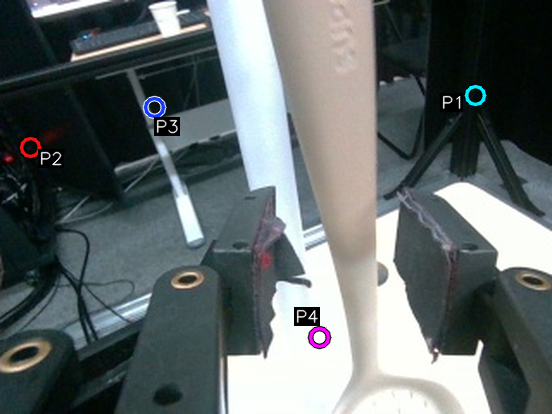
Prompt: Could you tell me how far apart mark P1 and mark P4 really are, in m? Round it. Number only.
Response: 1.3

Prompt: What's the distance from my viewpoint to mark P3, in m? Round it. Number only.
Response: 1.7

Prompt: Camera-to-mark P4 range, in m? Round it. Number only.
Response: 0.4

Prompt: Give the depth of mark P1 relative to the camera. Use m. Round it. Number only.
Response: 1.4

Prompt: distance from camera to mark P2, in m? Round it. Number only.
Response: 1.7

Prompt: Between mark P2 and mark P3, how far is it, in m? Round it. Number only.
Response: 0.6

